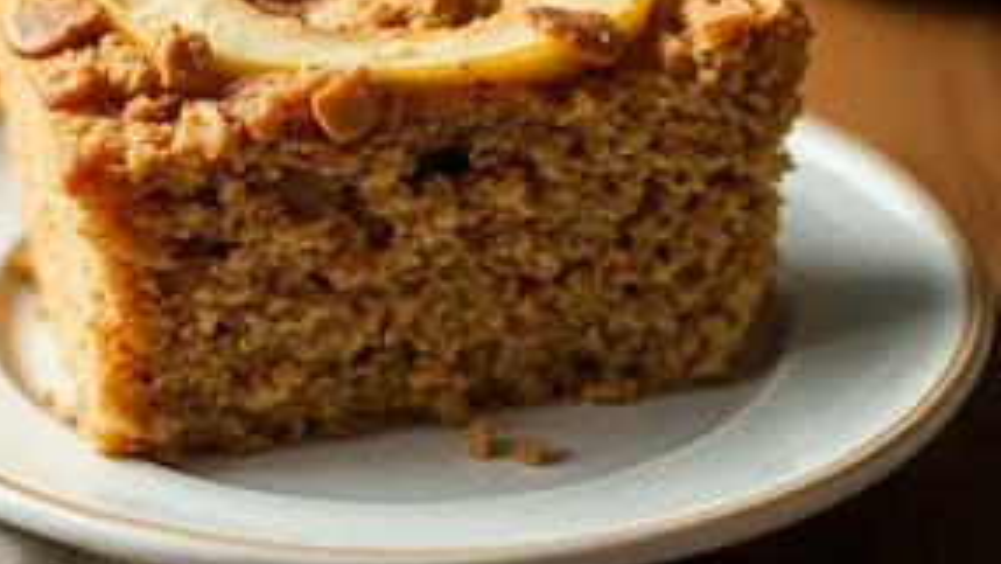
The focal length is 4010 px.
Tell me the distance from the viewpoint to the slice of apple cake.
a) 127 mm
b) 251 mm
c) 497 mm
d) 983 mm
c) 497 mm
From the viewpoint of this shot, is the spot at pixel (204, 429) under 1000 mm away?
a) No
b) Yes
b) Yes
Quick one: depth of the spot at pixel (250, 148)?
a) 296 mm
b) 491 mm
b) 491 mm
For the log: distance between the slice of apple cake at (386, 148) and the spot at pixel (250, 148)?
18 mm
